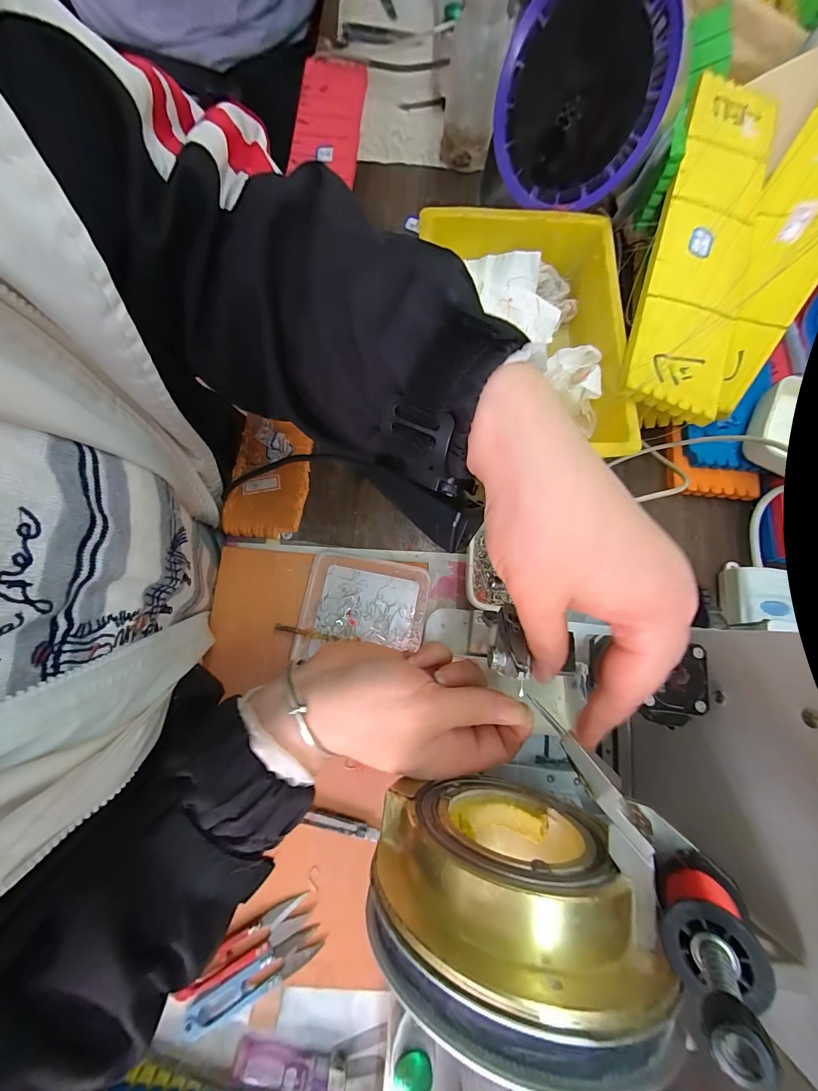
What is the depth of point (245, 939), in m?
0.263
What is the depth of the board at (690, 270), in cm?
32.2
